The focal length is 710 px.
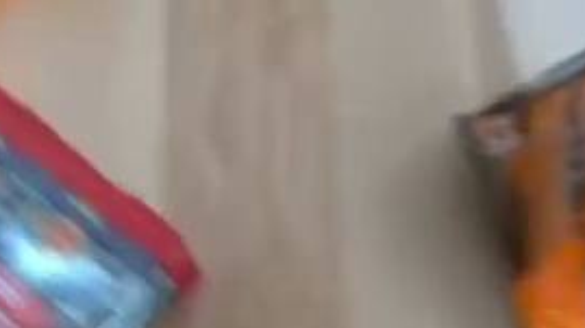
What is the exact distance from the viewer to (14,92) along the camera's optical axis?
0.181m

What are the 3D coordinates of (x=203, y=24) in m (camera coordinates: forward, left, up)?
(0.204, 0.026, 0.039)

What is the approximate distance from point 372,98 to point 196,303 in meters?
0.079

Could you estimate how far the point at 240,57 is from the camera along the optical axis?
202mm

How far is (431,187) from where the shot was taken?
0.199m

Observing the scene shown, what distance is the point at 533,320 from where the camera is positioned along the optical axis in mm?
174

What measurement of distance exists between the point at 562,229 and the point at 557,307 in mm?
20

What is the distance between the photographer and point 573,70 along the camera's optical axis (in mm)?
197

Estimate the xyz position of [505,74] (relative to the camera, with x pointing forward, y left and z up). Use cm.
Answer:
(22.2, -6.3, 2.6)

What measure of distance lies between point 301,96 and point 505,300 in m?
0.078

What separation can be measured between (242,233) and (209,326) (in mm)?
26

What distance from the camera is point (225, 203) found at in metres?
0.182

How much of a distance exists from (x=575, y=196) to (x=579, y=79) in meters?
0.031

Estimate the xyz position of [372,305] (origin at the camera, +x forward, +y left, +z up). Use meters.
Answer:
(0.180, -0.020, -0.036)

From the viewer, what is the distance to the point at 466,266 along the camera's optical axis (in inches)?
7.54

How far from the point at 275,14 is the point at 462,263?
0.088 m

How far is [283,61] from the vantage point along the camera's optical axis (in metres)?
0.205

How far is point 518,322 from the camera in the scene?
0.616 ft
